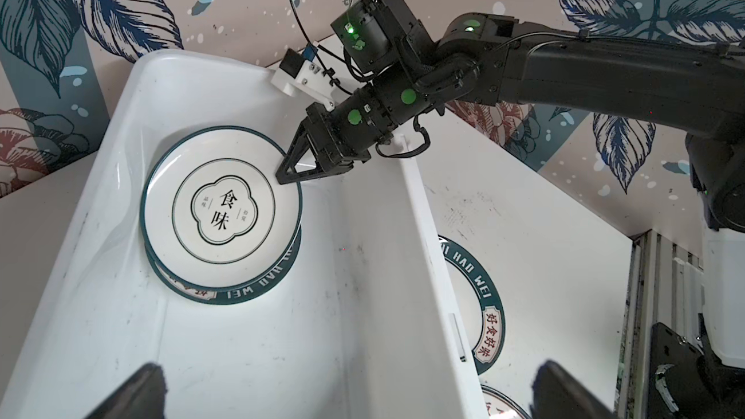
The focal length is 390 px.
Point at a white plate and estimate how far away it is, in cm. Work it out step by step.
Pixel: (218, 210)
Opposite edges: (189, 286), (252, 131)
Span in pixels = √((252 − 189)² + (286 − 131)²) = 167 px
Real span ≈ 19.0 cm
Depth = focal length × real span ÷ span in pixels = 390 × 19.0 ÷ 167 = 44.4 cm
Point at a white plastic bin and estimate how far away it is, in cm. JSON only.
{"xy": [324, 403], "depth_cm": 39.7}
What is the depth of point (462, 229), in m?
0.606
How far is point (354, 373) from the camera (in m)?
0.423
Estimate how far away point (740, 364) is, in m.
0.408
